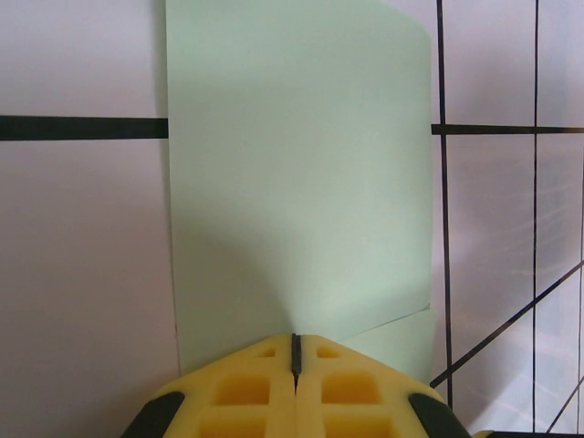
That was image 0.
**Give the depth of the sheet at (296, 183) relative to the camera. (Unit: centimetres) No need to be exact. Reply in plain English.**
Measured from the camera, the sheet at (296, 183) is 9 cm away.

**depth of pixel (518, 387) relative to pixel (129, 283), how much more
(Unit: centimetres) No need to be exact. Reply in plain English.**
In this image, pixel (518, 387) is behind pixel (129, 283) by roughly 14 cm.

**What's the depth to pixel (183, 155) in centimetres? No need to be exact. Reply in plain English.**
Looking through the camera, pixel (183, 155) is about 8 cm away.

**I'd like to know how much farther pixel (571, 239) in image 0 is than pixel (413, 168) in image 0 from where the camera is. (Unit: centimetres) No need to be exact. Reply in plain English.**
The depth gap between pixel (413, 168) in image 0 and the farther pixel (571, 239) in image 0 is 13 cm.

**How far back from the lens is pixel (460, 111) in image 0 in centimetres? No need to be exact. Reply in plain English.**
The distance from the camera to pixel (460, 111) in image 0 is 15 cm.

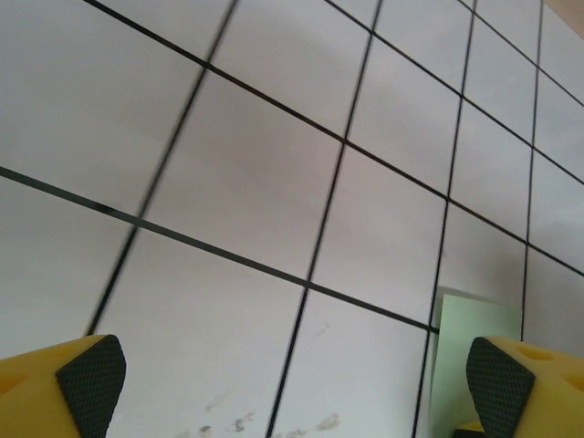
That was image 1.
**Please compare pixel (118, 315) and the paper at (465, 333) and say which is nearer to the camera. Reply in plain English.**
Weighing pixel (118, 315) against the paper at (465, 333) for camera distance, the nearer is pixel (118, 315).

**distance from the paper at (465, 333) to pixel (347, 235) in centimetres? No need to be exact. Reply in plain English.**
The direct distance between the paper at (465, 333) and pixel (347, 235) works out to 12 cm.

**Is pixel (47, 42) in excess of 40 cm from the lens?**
No.

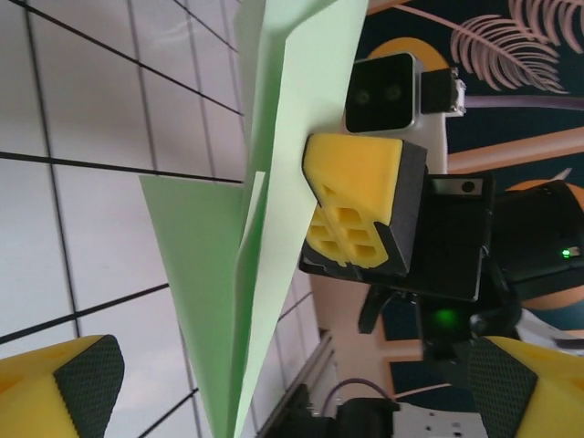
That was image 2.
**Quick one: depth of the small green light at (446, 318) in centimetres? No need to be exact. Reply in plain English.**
Seen from the camera, the small green light at (446, 318) lies at a depth of 26 cm.

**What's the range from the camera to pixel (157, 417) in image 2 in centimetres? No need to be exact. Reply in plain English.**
Seen from the camera, pixel (157, 417) in image 2 lies at a depth of 28 cm.

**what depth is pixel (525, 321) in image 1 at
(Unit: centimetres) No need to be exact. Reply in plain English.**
Pixel (525, 321) in image 1 appears at a camera distance of 29 cm.

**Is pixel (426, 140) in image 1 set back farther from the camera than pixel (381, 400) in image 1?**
Yes.

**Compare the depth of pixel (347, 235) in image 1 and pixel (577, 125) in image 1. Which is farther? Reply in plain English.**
Between pixel (347, 235) in image 1 and pixel (577, 125) in image 1, the object deeper in the scene is pixel (577, 125) in image 1.

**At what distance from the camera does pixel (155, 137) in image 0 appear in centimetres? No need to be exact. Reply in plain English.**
The distance from the camera to pixel (155, 137) in image 0 comes out to 7 cm.

